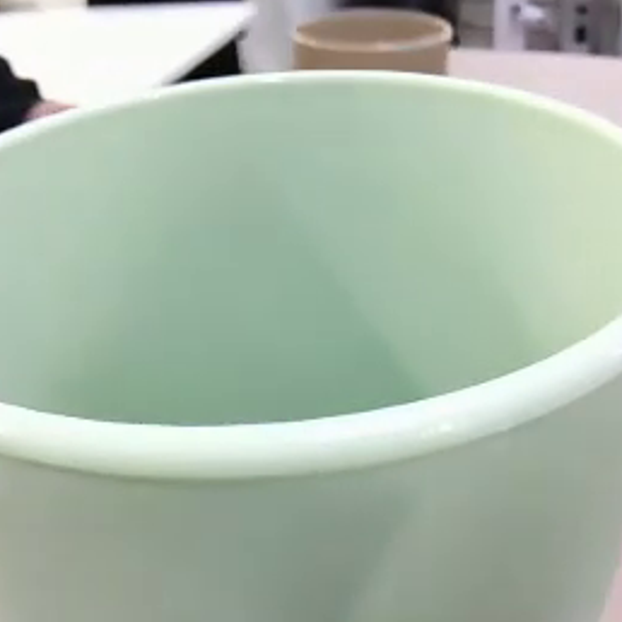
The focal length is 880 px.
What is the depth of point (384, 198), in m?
0.11
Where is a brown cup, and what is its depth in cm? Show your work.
Position in the image: (423, 49)
Endpoints: (295, 37), (449, 43)
Apparent span = √((449 − 295)² + (43 − 37)²) = 154 px
Real span ≈ 8.0 cm
Distance = focal length × real span ÷ apparent span = 880 × 8.0 ÷ 154 = 45.7 cm
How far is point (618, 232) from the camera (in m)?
0.09
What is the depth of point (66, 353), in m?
0.11
